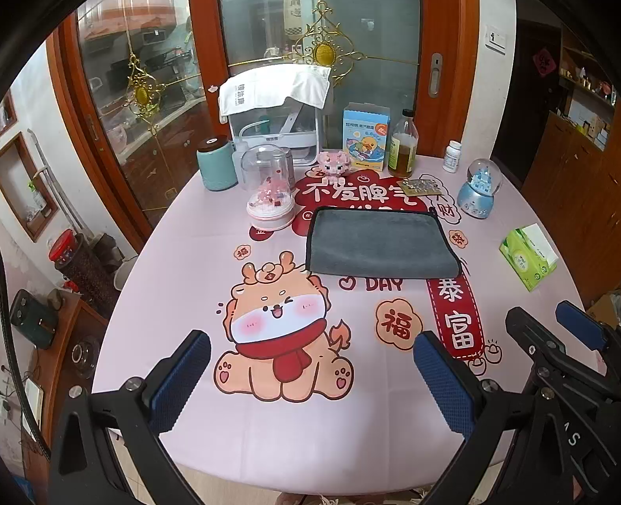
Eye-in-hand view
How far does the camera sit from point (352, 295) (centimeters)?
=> ~40.3 cm.
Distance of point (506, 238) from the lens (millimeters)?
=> ~420 mm.
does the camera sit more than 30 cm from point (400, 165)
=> Yep.
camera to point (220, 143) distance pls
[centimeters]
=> ~55.9 cm.
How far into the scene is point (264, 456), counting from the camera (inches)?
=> ~9.3 in.
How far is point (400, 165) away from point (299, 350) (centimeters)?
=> ~53.8 cm.
